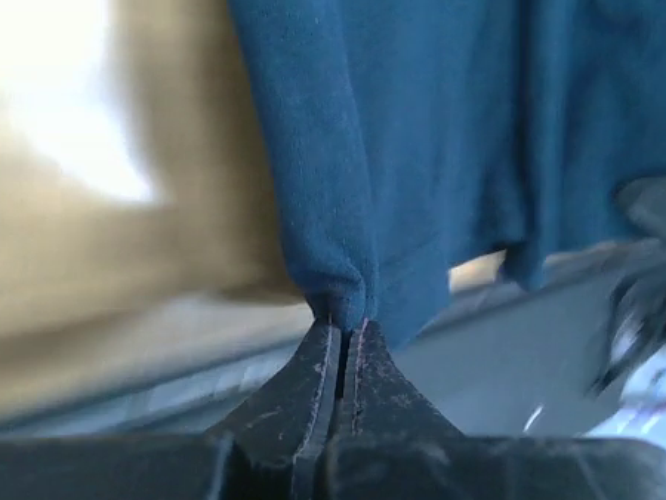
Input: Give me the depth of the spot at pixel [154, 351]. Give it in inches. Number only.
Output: 6.6
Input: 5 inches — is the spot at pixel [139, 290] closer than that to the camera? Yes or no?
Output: no
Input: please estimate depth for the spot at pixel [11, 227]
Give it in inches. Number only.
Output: 5.3
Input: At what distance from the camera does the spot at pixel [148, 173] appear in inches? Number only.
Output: 6.0
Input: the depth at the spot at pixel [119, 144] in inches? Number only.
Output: 5.7
